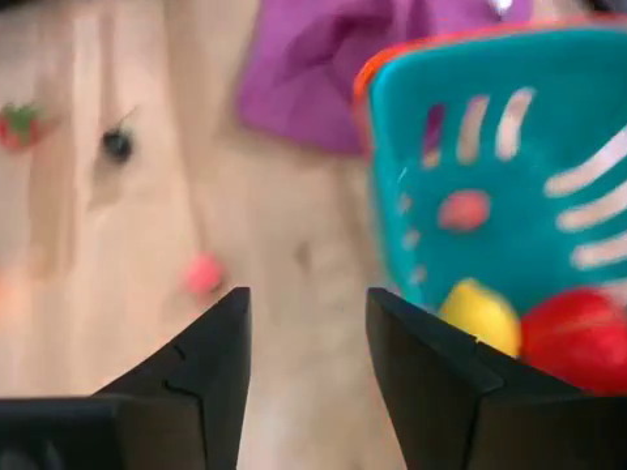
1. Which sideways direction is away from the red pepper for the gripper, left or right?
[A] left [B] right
[A]
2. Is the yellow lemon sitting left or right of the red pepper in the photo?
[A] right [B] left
[B]
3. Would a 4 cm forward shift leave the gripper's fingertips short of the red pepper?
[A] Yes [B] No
[A]
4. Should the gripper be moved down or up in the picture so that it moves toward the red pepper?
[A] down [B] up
[A]
